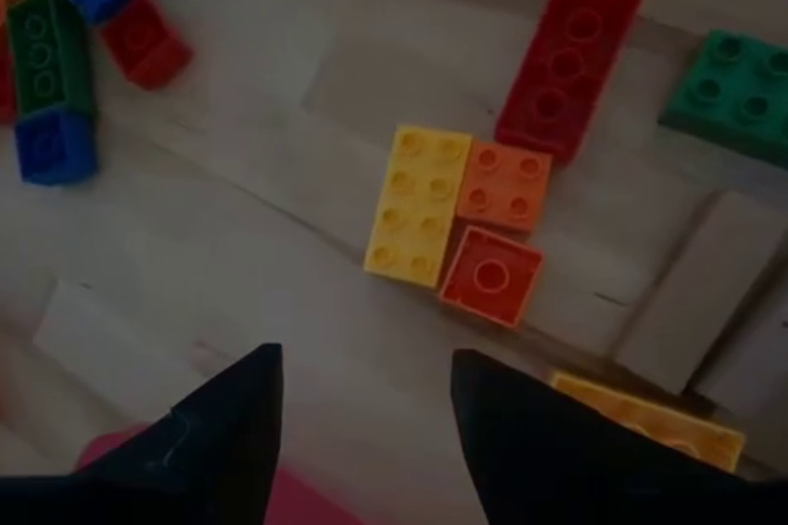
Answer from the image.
If the camera panned left, would the green plate brick located at 757,97's distance from the centre of the view grow?
Yes.
If someone looks at a mirrored copy of this photo, which side, left or right, should they search for the green plate brick located at 757,97?
Left.
